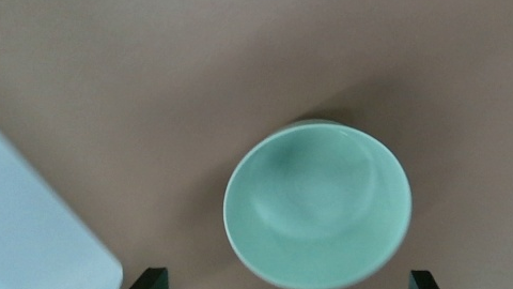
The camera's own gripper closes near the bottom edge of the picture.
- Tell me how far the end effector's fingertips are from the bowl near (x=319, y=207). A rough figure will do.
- Distance is 6 in.
